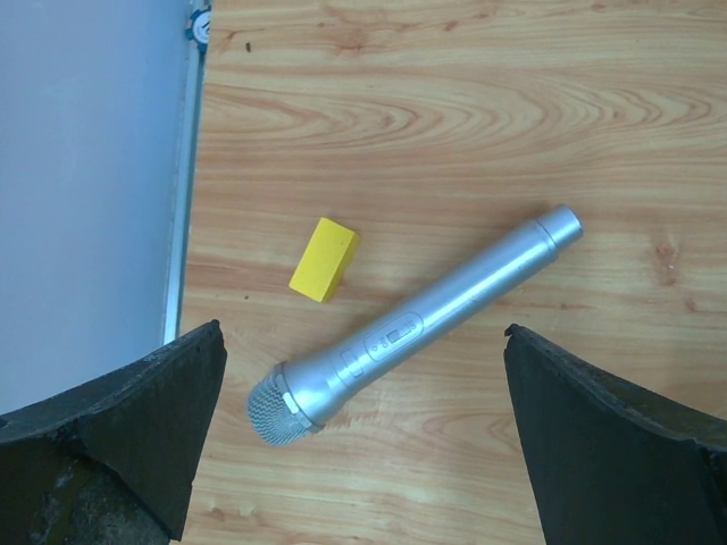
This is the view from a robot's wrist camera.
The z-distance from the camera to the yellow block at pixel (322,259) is 31.4 centimetres.
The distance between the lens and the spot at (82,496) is 7.4 centimetres.
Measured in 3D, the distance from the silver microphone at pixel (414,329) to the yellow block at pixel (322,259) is 7.4 centimetres.
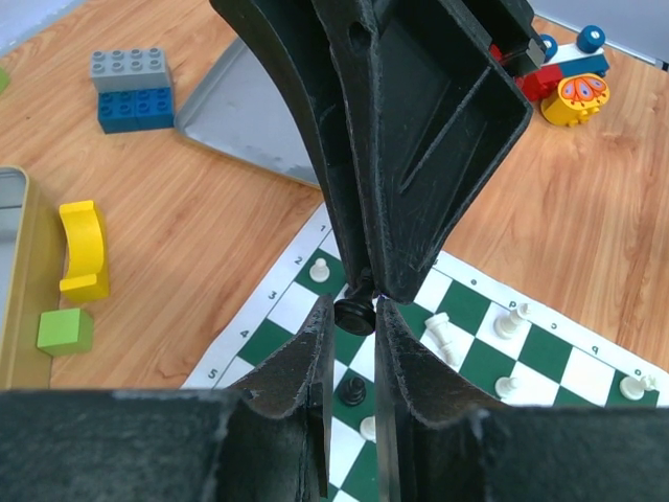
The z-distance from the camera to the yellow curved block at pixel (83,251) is 35.9 centimetres.
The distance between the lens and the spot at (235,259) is 37.6 centimetres.
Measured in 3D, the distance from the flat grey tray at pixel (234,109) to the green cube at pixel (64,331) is 25.3 centimetres.
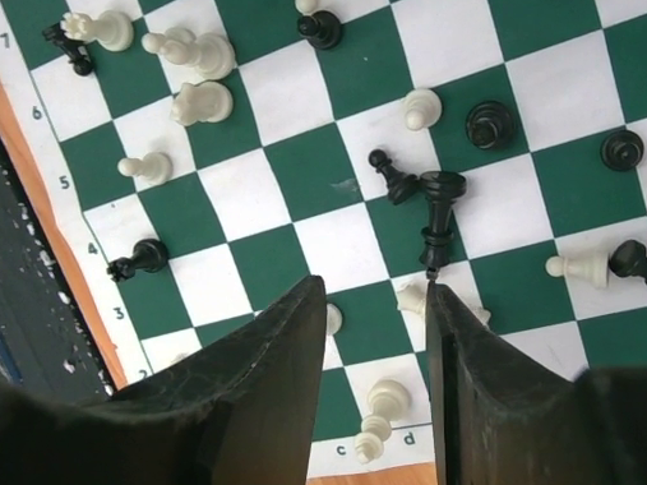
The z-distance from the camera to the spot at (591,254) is 21.0 centimetres.
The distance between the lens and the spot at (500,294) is 23.0 centimetres.
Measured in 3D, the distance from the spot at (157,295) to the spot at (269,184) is 9.1 centimetres.
